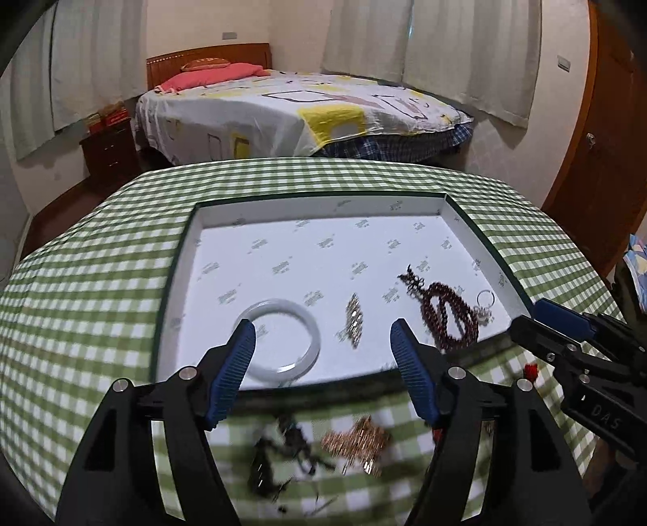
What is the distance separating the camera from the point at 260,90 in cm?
72.4

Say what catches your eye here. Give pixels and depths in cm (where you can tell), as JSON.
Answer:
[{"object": "shallow white box", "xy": [315, 210], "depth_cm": 29.3}, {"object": "white bangle", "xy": [279, 340]}, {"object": "silver ring", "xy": [485, 301]}, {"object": "nightstand", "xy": [109, 149]}, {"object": "dark red bead string", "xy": [448, 315]}, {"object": "bed", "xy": [303, 109], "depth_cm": 49.0}]

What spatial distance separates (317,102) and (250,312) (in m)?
0.595

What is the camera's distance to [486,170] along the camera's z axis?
4.535ft

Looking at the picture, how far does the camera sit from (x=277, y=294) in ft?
0.712

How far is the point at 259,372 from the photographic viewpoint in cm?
16.3

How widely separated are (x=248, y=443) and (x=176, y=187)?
42.5cm

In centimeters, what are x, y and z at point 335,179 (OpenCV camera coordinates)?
(2.0, -14.1, 41.7)

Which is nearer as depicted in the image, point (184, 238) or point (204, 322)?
point (204, 322)

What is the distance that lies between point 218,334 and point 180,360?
3.9cm

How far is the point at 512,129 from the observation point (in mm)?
1084

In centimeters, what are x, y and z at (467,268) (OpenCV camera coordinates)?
(16.7, 0.8, 25.7)

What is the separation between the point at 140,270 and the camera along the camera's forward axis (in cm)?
22.4

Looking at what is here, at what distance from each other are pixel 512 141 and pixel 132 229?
1867 millimetres

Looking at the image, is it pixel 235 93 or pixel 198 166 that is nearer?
pixel 198 166

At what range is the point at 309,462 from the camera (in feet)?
0.402

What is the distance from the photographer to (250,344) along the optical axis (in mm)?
108

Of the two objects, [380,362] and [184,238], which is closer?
[380,362]
